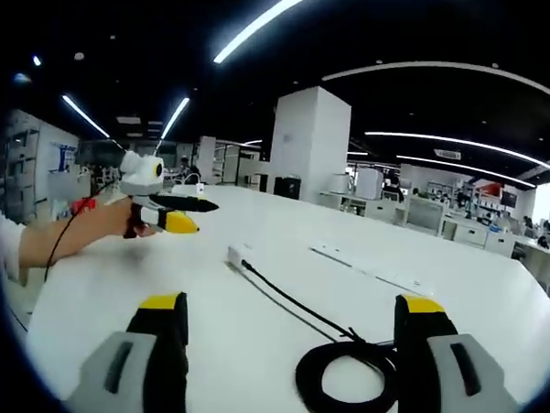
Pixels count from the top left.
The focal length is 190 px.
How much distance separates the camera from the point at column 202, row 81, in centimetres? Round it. About 305 cm.
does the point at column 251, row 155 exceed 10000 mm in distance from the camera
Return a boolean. False
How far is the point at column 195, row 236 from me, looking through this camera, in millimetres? I'd say 446 mm.
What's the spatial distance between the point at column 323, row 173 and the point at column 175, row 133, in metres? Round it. roughly 5.40 m
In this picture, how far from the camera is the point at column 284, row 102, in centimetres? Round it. It's 346 cm away.
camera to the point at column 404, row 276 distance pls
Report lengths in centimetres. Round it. 31 cm from the camera.
